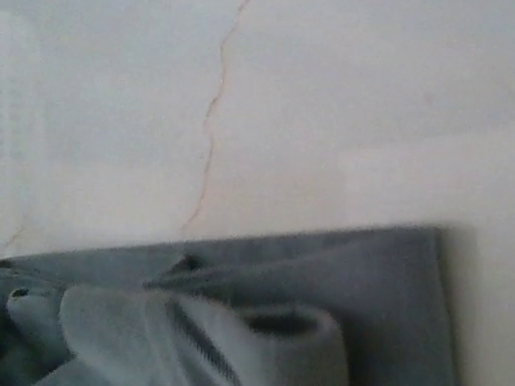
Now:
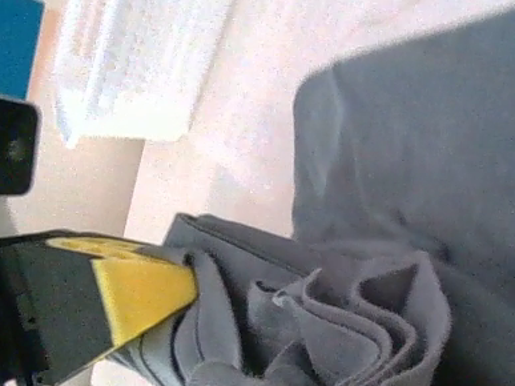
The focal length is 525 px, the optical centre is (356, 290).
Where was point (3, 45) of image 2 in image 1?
out of view
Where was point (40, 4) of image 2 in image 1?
out of view
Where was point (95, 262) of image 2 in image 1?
out of view
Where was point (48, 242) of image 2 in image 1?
out of view
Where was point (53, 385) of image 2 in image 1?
out of view
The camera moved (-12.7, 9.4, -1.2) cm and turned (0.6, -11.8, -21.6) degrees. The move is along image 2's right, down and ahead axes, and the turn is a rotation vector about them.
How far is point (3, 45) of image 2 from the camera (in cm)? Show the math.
In image 1: out of view, so can't triangulate
Estimated depth ≈ 59.5 cm
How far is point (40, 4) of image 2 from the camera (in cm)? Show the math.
In image 1: out of view, so can't triangulate
Estimated depth ≈ 60.8 cm
